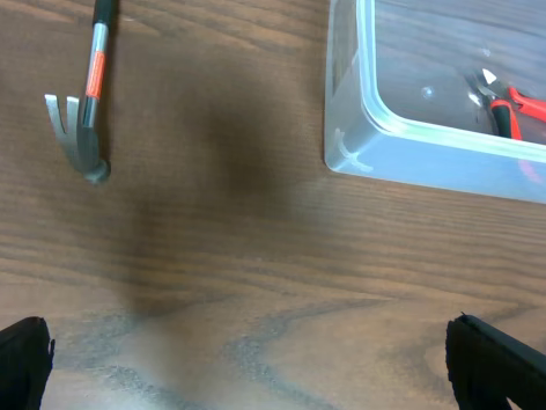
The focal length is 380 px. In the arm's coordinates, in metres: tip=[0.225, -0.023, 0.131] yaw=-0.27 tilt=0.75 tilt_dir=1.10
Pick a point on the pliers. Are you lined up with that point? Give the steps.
Pliers: pixel (502, 96)
Spot straight below the gripper: (217, 319)
Offset right in the picture ≈ 0.233 m
Offset up in the picture ≈ 0.180 m
Picture right, in the arm's axes = (cos(yaw), sin(yaw)) = (cos(-0.27), sin(-0.27)) = (0.964, -0.267)
Picture up, in the arm's axes = (-sin(yaw), cos(yaw)) = (0.267, 0.964)
Move = offset right × picture right + offset up × picture up = 0.233 × (0.964, -0.267) + 0.180 × (0.267, 0.964) = (0.273, 0.111) m
New position = tip + move = (0.225, -0.023) + (0.273, 0.111) = (0.498, 0.088) m
Length of the move = √(0.273² + 0.111²) = 0.295 m
Lined up (within 0.02 m)? 0.295 ≥ 0.02, so no
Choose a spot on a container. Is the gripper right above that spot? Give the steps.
Container: pixel (412, 132)
Spot straight below the gripper: (217, 319)
Offset right in the picture ≈ 0.082 m
Offset up in the picture ≈ 0.087 m
Picture right, in the arm's axes = (cos(yaw), sin(yaw)) = (cos(-0.27), sin(-0.27)) = (0.964, -0.267)
Picture up, in the arm's axes = (-sin(yaw), cos(yaw)) = (0.267, 0.964)
Move = offset right × picture right + offset up × picture up = 0.082 × (0.964, -0.267) + 0.087 × (0.267, 0.964) = (0.102, 0.062) m
New position = tip + move = (0.225, -0.023) + (0.102, 0.062) = (0.327, 0.039) m
Length of the move = √(0.102² + 0.062²) = 0.119 m
Lined up (within 0.02 m)? 0.119 ≥ 0.02, so no
